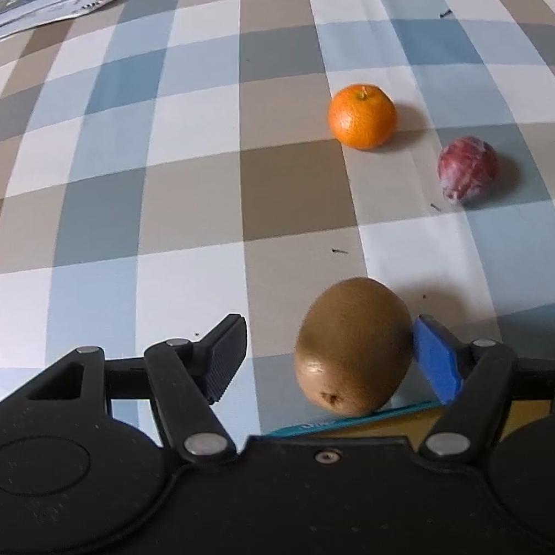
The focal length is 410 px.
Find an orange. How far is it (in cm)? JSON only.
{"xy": [360, 110], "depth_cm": 22.9}
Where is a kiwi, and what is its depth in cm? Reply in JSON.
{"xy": [354, 334], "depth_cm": 13.8}
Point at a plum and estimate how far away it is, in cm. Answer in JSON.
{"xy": [468, 167], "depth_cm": 21.2}
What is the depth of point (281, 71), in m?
0.287
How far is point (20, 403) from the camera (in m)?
0.058
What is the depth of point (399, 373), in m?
0.145
